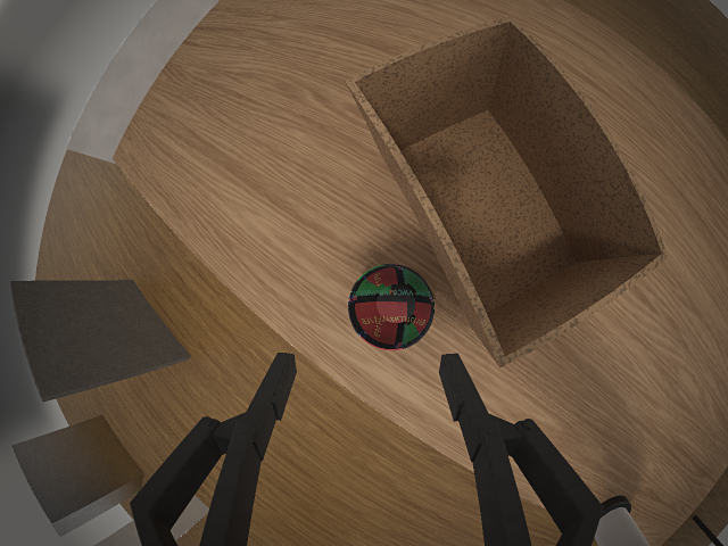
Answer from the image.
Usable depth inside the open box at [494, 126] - 14.9 centimetres
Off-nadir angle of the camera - 14°
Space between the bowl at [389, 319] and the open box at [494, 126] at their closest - 2.1 centimetres
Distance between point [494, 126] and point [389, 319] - 26.2 centimetres
